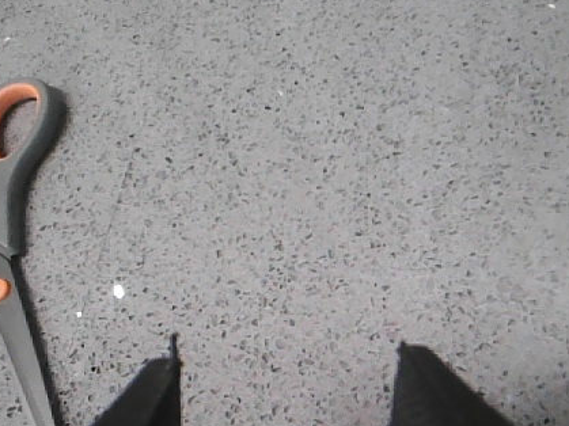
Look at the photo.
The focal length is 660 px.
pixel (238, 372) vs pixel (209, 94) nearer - Pixel (238, 372).
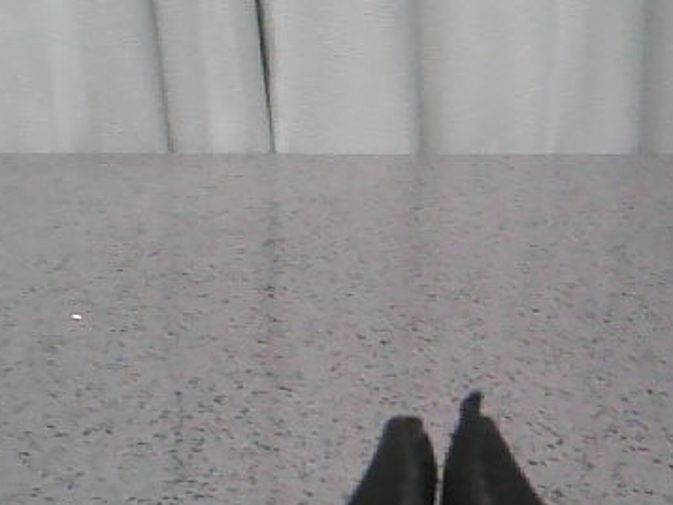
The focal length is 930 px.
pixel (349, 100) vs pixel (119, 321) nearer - Pixel (119, 321).
